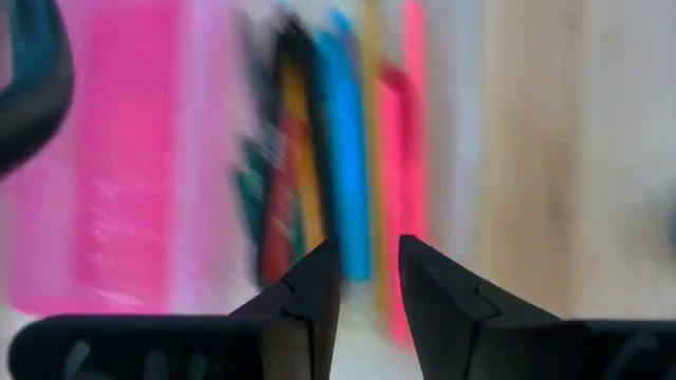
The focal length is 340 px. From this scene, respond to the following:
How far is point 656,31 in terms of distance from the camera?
0.466 ft

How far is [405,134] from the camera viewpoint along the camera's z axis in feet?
0.52

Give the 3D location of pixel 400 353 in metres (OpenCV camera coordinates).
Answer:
(0.030, 0.079, 0.169)

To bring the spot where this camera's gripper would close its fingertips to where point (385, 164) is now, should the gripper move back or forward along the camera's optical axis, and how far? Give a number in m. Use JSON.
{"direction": "forward", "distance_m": 0.052}

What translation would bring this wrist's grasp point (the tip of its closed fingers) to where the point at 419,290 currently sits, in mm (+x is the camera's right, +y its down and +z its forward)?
(10, 5, -24)

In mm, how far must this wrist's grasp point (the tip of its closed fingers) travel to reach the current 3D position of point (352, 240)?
53

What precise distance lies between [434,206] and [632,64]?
0.334 ft

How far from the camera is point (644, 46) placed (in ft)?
0.47

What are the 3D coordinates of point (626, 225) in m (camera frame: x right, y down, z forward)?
(0.121, 0.014, 0.143)

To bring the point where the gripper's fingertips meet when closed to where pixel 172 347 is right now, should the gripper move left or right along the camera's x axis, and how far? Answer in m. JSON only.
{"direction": "left", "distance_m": 0.028}

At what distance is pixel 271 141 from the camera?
0.17 m

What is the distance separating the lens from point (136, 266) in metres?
0.21

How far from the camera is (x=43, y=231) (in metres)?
0.22

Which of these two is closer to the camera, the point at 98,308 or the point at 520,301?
the point at 520,301

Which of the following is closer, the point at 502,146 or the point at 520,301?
the point at 520,301

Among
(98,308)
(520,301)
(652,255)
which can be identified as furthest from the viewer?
(98,308)

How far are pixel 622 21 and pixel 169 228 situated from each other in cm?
25.2

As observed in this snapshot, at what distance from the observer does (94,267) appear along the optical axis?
0.736 feet

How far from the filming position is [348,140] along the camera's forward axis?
16.4 centimetres

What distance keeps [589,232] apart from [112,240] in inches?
10.59

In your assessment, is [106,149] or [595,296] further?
[106,149]

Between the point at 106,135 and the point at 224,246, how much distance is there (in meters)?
0.12

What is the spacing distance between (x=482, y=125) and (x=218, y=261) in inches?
5.94

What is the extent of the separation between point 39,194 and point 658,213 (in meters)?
0.34

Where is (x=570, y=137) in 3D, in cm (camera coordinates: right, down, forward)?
(10.2, -2.5, 15.0)

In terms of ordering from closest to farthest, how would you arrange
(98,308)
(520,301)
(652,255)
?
1. (520,301)
2. (652,255)
3. (98,308)

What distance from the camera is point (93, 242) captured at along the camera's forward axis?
226 millimetres
